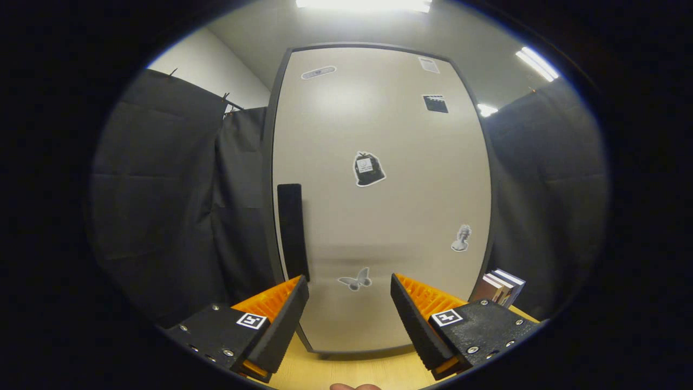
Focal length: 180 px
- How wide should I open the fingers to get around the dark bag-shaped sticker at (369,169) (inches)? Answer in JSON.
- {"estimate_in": 1.5}
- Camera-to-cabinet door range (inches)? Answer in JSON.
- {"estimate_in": 9.3}
